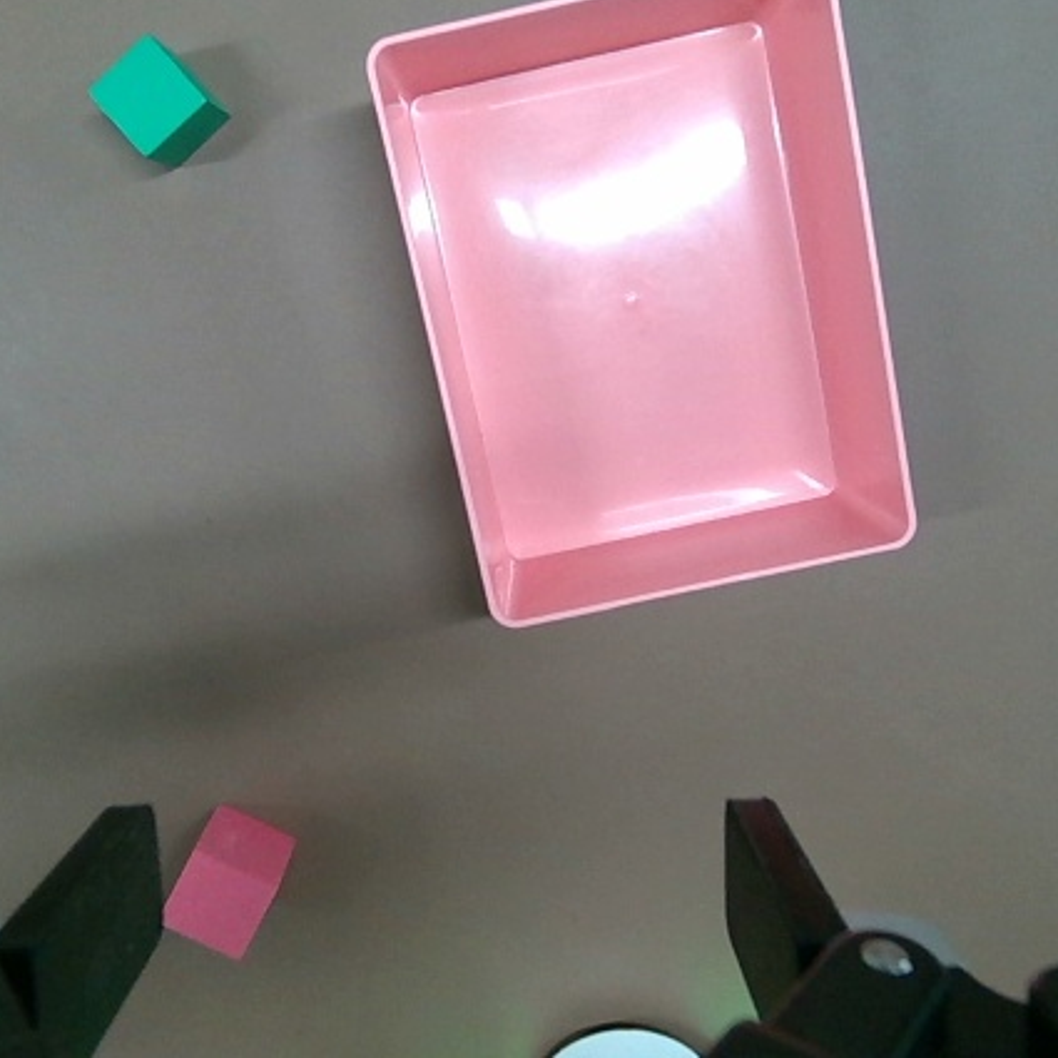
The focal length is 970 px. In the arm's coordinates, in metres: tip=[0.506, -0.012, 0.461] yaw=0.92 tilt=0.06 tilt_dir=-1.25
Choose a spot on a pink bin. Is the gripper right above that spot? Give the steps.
Pink bin: at (855, 237)
Where the gripper would land: (506, 439)
Gap right in the image ≈ 0.191 m
Gap up in the image ≈ 0.119 m
Image right, in the arm's axes = (cos(yaw), sin(yaw)) = (cos(0.92), sin(0.92)) = (0.606, 0.796)
Image up, in the arm's axes = (-sin(yaw), cos(yaw)) = (-0.796, 0.606)
Move = gap right × image right + gap up × image up = 0.191 × (0.606, 0.796) + 0.119 × (-0.796, 0.606) = (0.021, 0.224) m
Target = tip + move = (0.506, -0.012) + (0.021, 0.224) = (0.527, 0.212) m
Length of the move = √(0.021² + 0.224²) = 0.225 m
Lined up (within 0.02 m)? 0.225 ≥ 0.02, so no
